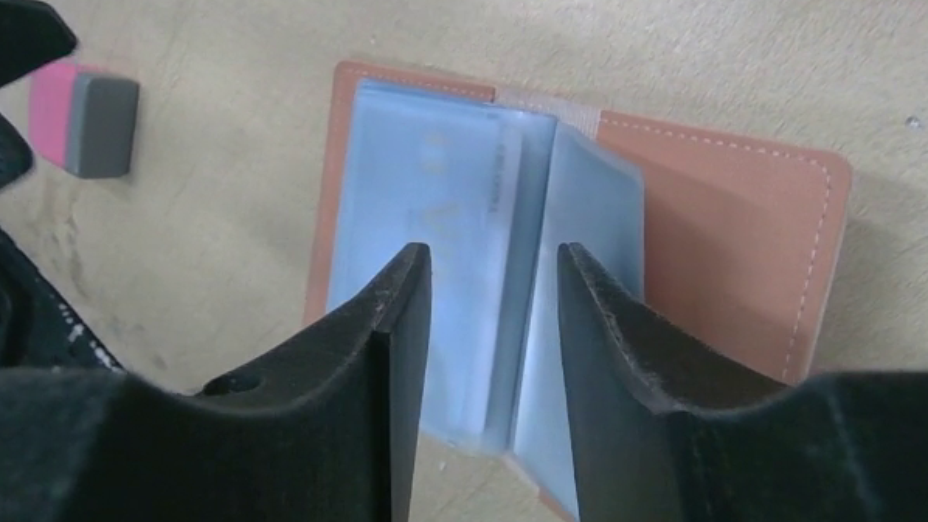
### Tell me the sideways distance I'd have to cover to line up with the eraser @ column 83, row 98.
left: 16.6 centimetres

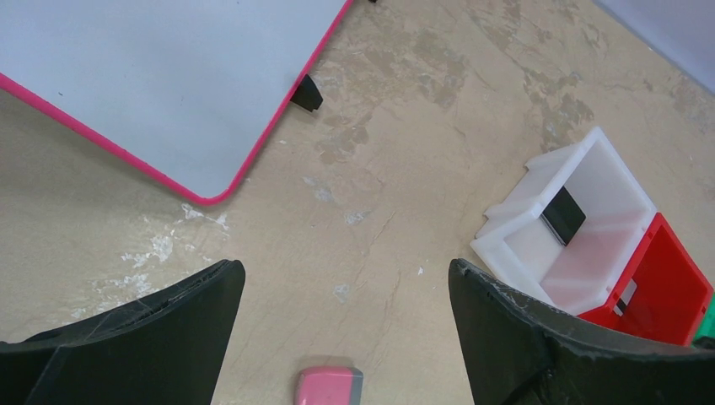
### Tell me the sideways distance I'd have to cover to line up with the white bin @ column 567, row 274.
right: 23.6 centimetres

